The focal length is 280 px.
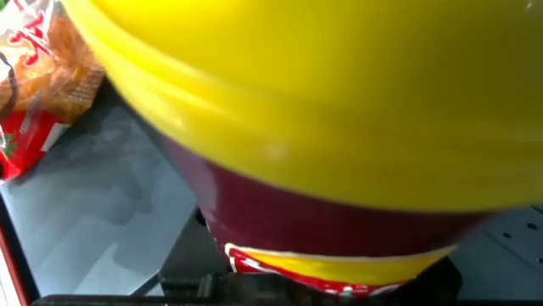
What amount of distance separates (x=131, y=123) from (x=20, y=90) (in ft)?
0.289

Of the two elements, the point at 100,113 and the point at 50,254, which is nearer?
the point at 50,254

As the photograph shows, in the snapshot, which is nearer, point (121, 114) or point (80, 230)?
point (80, 230)

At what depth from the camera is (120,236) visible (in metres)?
0.222

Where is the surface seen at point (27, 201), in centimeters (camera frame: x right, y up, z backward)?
(-21.1, -4.0, -24.1)

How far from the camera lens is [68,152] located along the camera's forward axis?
268mm

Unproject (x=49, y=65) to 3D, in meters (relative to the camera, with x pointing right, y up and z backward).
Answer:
(-0.187, 0.075, -0.234)

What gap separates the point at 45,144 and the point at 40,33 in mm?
103

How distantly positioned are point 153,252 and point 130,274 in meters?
0.021

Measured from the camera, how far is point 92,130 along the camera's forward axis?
28.1 centimetres

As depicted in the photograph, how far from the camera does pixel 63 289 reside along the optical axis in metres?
0.202

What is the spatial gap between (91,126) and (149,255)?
15.6 centimetres

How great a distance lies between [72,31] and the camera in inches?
8.89

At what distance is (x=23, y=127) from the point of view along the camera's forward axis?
0.249 m

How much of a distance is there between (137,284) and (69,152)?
151mm

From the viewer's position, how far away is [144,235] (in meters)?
0.223

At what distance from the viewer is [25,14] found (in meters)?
0.227

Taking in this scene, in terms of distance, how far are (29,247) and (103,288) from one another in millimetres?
75

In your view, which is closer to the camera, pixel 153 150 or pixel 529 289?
pixel 529 289

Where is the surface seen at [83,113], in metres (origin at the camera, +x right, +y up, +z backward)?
(-0.193, 0.043, -0.286)

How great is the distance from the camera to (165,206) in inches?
9.29
